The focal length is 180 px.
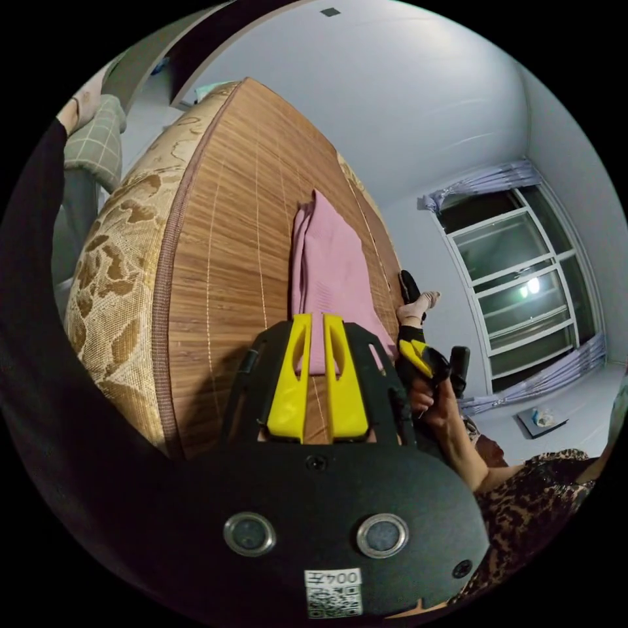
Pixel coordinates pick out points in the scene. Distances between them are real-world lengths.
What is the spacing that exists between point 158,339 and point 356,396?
0.147 meters

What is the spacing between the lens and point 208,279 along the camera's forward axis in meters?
0.162

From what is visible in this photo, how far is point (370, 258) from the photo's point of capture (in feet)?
2.284

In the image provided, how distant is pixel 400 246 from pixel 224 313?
102.66 inches

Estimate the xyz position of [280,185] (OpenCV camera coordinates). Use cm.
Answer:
(-7.1, -27.8, 32.1)

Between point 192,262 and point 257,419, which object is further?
point 192,262

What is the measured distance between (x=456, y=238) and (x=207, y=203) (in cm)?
283.2

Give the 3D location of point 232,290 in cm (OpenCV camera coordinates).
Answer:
(-8.8, -3.1, 18.4)

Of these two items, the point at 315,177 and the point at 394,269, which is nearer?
the point at 315,177

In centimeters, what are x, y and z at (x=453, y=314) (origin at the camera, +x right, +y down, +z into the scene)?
(160.8, -5.1, 179.7)

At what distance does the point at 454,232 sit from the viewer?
1877mm

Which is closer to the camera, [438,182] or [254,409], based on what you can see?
[254,409]

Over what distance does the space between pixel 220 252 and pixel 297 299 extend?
0.118 m

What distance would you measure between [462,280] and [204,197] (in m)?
2.510

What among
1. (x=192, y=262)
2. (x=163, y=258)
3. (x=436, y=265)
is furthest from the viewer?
(x=436, y=265)

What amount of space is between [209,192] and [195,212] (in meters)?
0.047

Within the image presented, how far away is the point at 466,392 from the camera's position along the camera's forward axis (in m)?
1.583

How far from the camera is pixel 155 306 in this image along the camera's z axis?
11.6 cm

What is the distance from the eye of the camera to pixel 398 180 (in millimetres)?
1919

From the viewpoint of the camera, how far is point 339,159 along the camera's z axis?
100.5 centimetres

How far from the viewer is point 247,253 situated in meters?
0.213

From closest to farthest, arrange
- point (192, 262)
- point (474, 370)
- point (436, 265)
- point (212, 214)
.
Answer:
1. point (192, 262)
2. point (212, 214)
3. point (474, 370)
4. point (436, 265)

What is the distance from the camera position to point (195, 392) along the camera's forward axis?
4.99 inches
